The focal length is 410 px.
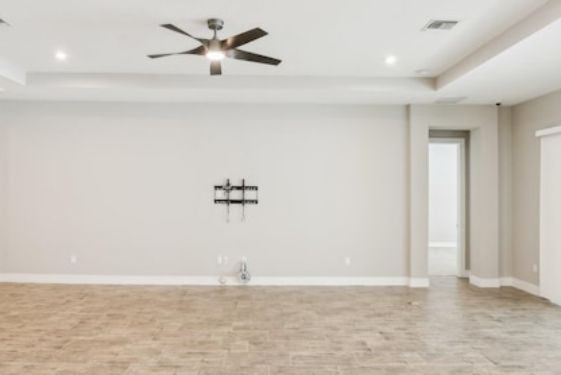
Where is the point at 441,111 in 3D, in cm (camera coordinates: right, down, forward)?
(254, -120, 669)

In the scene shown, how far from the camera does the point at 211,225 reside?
6571 millimetres

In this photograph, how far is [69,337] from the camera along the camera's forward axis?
4071mm

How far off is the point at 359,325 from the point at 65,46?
4532mm

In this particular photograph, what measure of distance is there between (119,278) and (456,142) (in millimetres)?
6212

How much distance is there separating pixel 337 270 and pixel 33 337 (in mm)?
4289

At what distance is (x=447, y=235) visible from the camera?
11.7 m

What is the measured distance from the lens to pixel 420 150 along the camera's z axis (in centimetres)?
662

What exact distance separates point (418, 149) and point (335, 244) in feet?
6.57

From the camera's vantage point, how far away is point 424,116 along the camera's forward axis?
6.65m

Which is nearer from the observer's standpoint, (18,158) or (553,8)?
(553,8)

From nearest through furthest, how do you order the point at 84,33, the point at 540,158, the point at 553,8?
the point at 553,8, the point at 84,33, the point at 540,158

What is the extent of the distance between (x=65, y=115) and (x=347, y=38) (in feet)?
15.3

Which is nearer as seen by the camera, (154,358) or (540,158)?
(154,358)

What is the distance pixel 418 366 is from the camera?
3.58 metres

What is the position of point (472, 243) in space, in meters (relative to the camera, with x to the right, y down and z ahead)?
(3.15, 0.93, 6.96)

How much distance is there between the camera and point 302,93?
594 cm

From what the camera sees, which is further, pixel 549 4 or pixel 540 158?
pixel 540 158

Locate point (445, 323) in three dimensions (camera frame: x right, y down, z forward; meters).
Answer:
(1.87, 1.55, 4.79)

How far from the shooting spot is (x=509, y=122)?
6830mm

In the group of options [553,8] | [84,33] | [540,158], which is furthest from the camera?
[540,158]

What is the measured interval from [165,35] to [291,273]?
403 centimetres

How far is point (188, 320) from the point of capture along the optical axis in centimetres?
472
